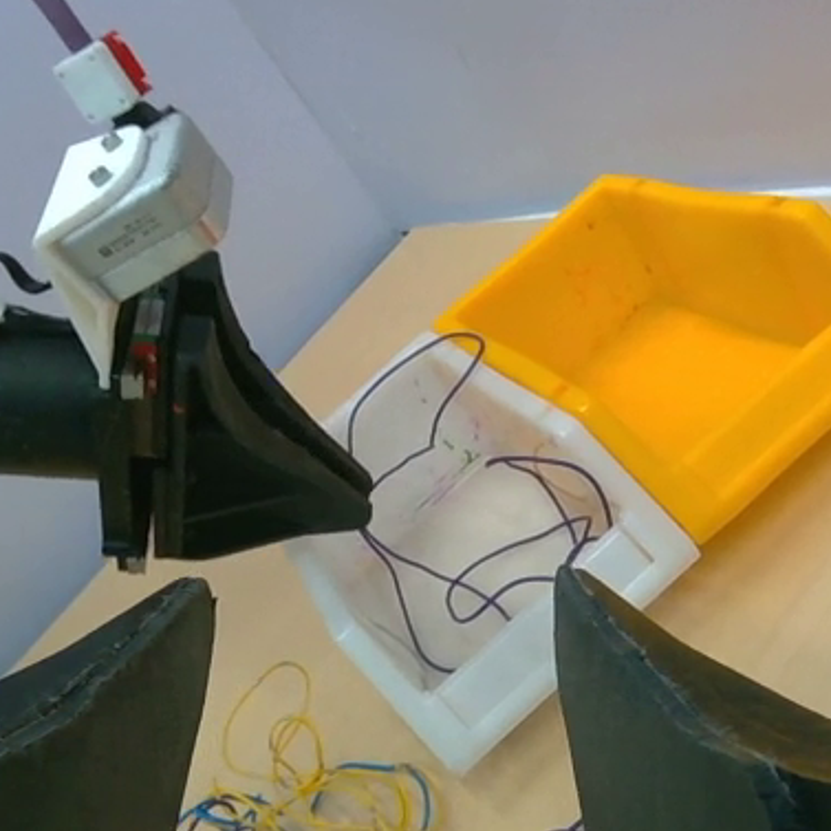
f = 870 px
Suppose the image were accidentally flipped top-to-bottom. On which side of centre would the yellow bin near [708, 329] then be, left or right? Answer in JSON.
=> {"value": "right"}
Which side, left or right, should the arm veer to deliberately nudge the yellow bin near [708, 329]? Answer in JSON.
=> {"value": "right"}
